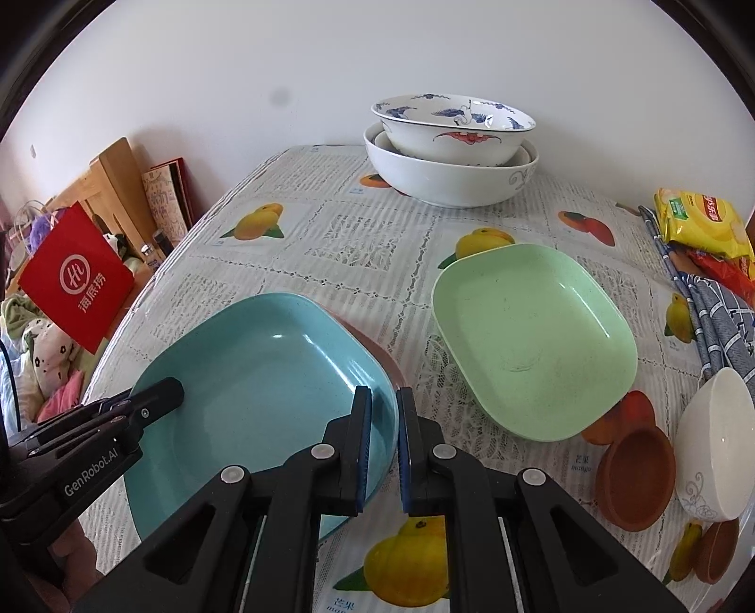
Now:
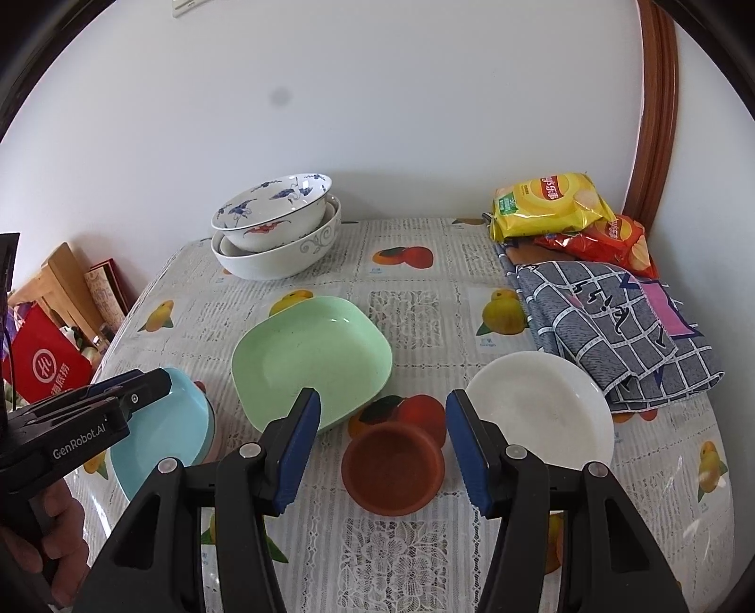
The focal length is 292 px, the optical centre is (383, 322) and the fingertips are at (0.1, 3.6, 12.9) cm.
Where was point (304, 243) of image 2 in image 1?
[515, 173]
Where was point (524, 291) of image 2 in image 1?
[699, 303]
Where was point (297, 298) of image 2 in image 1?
[496, 238]
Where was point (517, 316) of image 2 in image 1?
[686, 325]
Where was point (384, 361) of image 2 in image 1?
[630, 349]
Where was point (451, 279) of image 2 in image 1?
[638, 268]
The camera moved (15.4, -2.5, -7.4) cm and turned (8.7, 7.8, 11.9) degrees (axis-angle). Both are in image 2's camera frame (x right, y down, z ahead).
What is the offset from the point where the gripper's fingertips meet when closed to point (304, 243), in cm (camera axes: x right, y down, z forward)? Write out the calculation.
Same point in image 1: (515, 173)
Lens distortion: too large to triangulate
Estimated depth ≈ 32.5 cm
Right of the camera ≈ -9.3 cm
Down from the camera ≈ -9.2 cm
Offset = (right, down, depth) − fingertips = (-9.3, -9.2, 32.5) − (0.1, 3.6, 12.9) = (-9.4, -12.8, 19.6) cm
Between the fingers? no
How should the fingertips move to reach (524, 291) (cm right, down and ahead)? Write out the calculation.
Same point in image 1: (699, 303)
Lens distortion: too large to triangulate
Estimated depth ≈ 29.4 cm
Right of the camera ≈ 15.7 cm
Down from the camera ≈ -3.4 cm
Offset = (right, down, depth) − fingertips = (15.7, -3.4, 29.4) − (0.1, 3.6, 12.9) = (15.6, -7.0, 16.5) cm
Between the fingers? no
